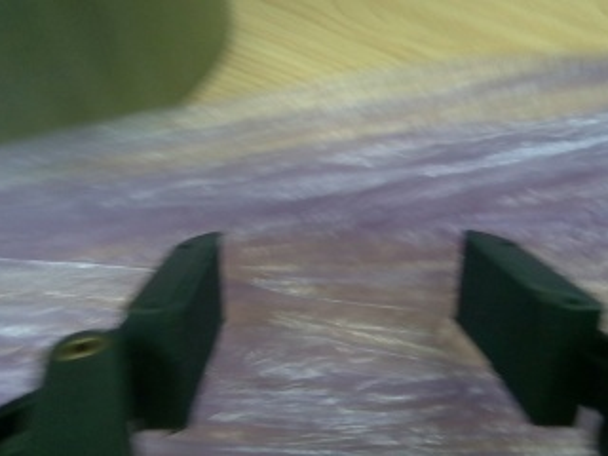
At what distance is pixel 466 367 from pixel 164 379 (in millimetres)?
77

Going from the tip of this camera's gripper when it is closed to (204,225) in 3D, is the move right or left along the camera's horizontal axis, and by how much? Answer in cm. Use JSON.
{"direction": "left", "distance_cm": 4.1}

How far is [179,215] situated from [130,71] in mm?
53

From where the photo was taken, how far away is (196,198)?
0.139 meters

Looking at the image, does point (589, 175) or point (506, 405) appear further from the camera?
point (589, 175)

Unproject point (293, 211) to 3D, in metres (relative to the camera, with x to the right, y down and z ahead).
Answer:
(-0.003, -0.005, 0.135)

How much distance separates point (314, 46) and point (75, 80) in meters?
0.097

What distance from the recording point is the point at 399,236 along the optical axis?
0.128m

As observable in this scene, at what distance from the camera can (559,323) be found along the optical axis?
6.4cm

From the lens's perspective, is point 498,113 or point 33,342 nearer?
point 33,342

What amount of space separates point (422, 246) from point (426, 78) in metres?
0.078

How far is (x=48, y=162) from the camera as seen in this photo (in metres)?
0.149

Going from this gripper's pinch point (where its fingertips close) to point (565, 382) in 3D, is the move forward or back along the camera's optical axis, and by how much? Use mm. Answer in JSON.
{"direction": "back", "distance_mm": 47}

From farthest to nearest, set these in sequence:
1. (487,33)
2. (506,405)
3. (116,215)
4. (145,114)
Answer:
(487,33) → (145,114) → (116,215) → (506,405)

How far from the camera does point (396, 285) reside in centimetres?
11.9

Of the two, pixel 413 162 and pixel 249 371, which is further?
pixel 413 162

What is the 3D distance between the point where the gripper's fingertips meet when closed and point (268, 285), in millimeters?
23

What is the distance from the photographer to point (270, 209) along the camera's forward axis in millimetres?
135

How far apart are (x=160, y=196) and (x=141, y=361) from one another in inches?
3.35

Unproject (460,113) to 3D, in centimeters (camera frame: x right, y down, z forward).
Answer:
(5.9, -4.3, 15.5)

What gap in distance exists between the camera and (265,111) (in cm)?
15.9

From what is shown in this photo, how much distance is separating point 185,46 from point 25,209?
0.080m

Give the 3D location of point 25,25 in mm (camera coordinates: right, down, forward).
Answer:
(-76, -55, 112)

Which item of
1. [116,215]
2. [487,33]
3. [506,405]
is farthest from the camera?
[487,33]

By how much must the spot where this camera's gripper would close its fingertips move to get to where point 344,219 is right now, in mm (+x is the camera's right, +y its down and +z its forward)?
(4, -9, 19)

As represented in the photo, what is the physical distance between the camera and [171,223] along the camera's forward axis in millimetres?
134

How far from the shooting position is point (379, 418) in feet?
0.331
